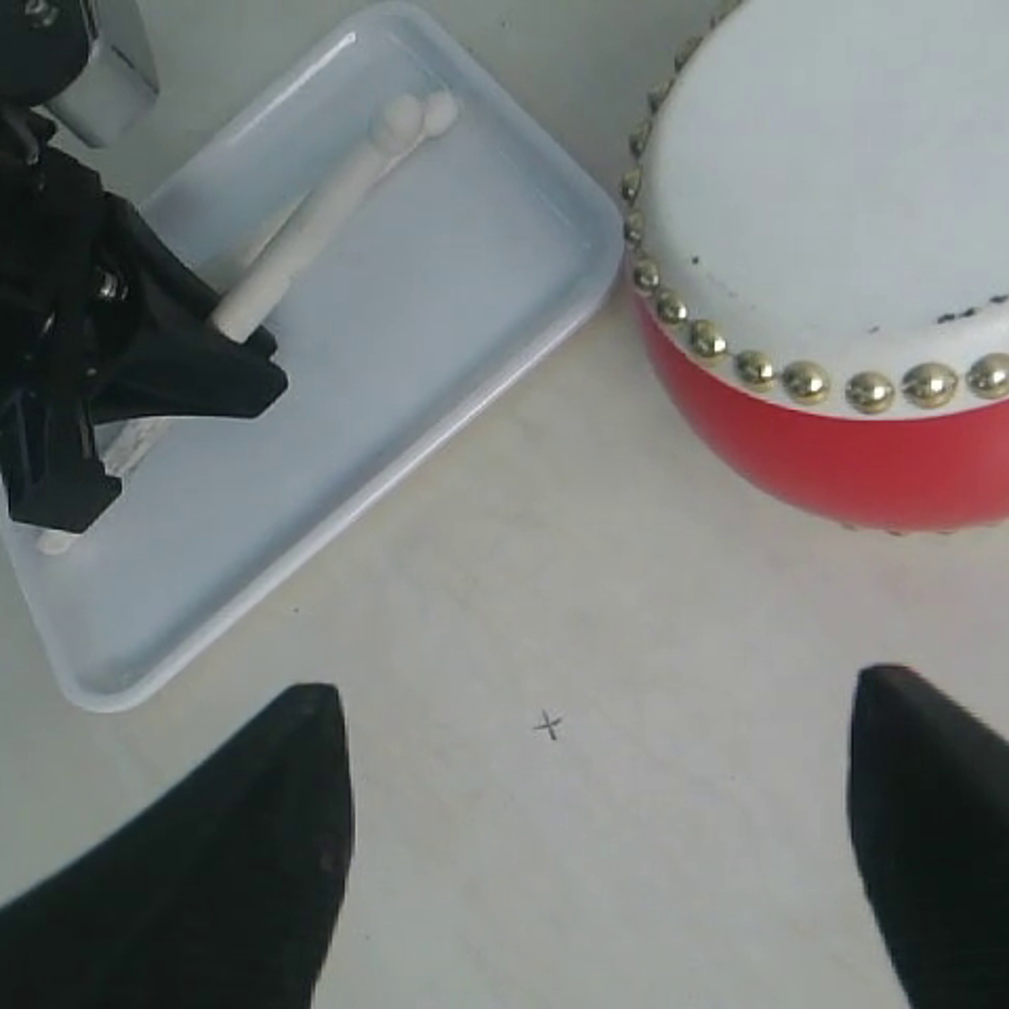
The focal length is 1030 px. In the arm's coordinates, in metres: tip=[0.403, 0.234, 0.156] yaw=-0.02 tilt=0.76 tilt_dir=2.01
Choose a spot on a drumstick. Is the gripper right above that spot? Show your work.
Drumstick: at (408, 120)
Where the gripper would land: (826, 781)
Gap right in the image: about -0.145 m
Gap up in the image: about 0.243 m
Image right, in the arm's axes = (cos(yaw), sin(yaw)) = (cos(-0.02), sin(-0.02)) = (1.000, -0.020)
Image up, in the arm's axes = (-sin(yaw), cos(yaw)) = (0.020, 1.000)
Move = gap right * image right + gap up * image up = -0.145 * (1.000, -0.020) + 0.243 * (0.020, 1.000) = (-0.140, 0.246) m
Target = tip + move = (0.403, 0.234) + (-0.140, 0.246) = (0.263, 0.480) m
Length of the move = sqrt((-0.140)^2 + 0.246^2) = 0.283 m
Lined up (within 0.02 m)? 0.283 >= 0.02, so no
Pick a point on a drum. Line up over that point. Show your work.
Drum: at (932, 230)
Where the gripper would land: (826, 781)
Gap right in the image: about 0.042 m
Gap up in the image: about 0.102 m
Image right, in the arm's axes = (cos(yaw), sin(yaw)) = (cos(-0.02), sin(-0.02)) = (1.000, -0.020)
Image up, in the arm's axes = (-sin(yaw), cos(yaw)) = (0.020, 1.000)
Move = gap right * image right + gap up * image up = 0.042 * (1.000, -0.020) + 0.102 * (0.020, 1.000) = (0.044, 0.101) m
Target = tip + move = (0.403, 0.234) + (0.044, 0.101) = (0.447, 0.335) m
Length of the move = sqrt(0.044^2 + 0.101^2) = 0.110 m
Lined up already (within 0.02 m)? 0.110 >= 0.02, so no
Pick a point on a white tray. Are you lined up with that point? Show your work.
White tray: at (480, 257)
Where the gripper would land: (826, 781)
Gap right in the image: about -0.114 m
Gap up in the image: about 0.181 m
Image right, in the arm's axes = (cos(yaw), sin(yaw)) = (cos(-0.02), sin(-0.02)) = (1.000, -0.020)
Image up, in the arm's axes = (-sin(yaw), cos(yaw)) = (0.020, 1.000)
Move = gap right * image right + gap up * image up = -0.114 * (1.000, -0.020) + 0.181 * (0.020, 1.000) = (-0.110, 0.183) m
Target = tip + move = (0.403, 0.234) + (-0.110, 0.183) = (0.293, 0.417) m
Length of the move = sqrt((-0.110)^2 + 0.183^2) = 0.214 m
Lined up (within 0.02 m)? 0.214 >= 0.02, so no
